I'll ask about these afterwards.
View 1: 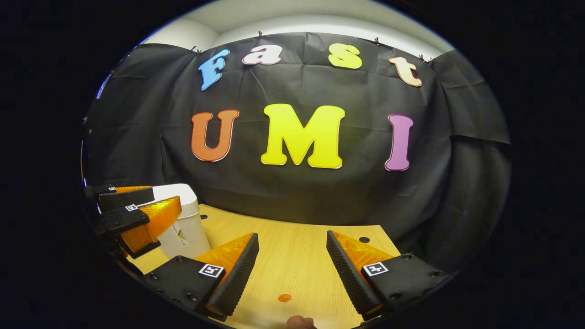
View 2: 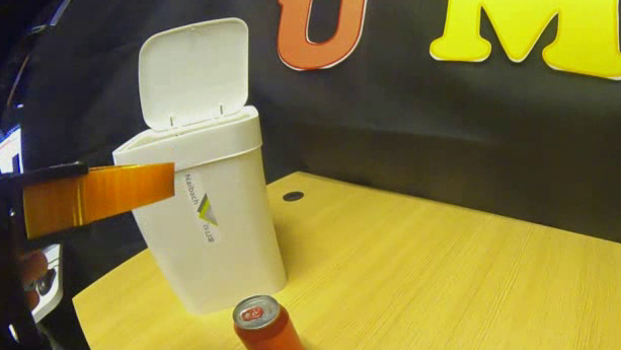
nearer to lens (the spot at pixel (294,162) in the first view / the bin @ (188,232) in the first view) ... The bin @ (188,232) in the first view
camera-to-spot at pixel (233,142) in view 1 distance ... 67 cm
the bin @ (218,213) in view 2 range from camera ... 41 cm
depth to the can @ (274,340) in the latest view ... 27 cm
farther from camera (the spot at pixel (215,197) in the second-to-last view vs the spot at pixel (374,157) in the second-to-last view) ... The spot at pixel (215,197) in the second-to-last view
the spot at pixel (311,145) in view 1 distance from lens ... 62 cm
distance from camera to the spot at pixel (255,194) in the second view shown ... 42 cm
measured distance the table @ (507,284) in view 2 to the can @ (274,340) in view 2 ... 34 cm
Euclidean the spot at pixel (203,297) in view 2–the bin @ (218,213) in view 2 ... 15 cm
